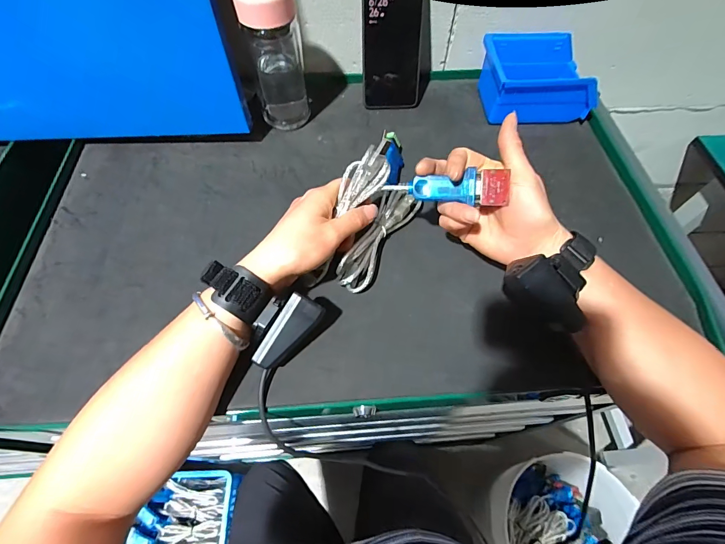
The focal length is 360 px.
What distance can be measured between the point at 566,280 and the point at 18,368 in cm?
48.3

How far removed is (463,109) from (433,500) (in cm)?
64.9

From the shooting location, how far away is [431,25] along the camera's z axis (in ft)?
1.66

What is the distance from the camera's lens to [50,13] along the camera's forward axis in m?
0.68

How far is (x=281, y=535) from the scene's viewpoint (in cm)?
56.9

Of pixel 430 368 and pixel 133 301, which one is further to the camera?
pixel 133 301

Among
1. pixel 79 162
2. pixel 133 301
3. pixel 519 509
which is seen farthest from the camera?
pixel 519 509

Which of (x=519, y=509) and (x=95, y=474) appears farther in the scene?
(x=519, y=509)

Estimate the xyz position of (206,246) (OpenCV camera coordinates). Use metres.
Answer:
(-0.173, -0.028, 0.401)

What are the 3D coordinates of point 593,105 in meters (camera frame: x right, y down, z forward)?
(0.304, -0.220, 0.476)

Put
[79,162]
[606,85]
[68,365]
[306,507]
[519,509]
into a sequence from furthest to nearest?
1. [606,85]
2. [519,509]
3. [306,507]
4. [79,162]
5. [68,365]

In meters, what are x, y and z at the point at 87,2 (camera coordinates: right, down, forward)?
(-0.540, -0.529, 0.709)

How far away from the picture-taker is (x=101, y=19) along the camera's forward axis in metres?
0.74

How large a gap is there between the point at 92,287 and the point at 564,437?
1290 mm

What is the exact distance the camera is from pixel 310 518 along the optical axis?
2.069 feet

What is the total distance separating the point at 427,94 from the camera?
543 mm

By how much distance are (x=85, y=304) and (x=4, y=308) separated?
7.2 centimetres

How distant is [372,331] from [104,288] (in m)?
0.28

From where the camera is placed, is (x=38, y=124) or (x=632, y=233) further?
(x=38, y=124)

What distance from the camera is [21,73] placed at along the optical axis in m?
0.71

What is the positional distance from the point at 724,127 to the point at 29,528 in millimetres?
1145

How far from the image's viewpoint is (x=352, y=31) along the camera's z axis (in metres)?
0.50

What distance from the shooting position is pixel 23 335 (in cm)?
34.6
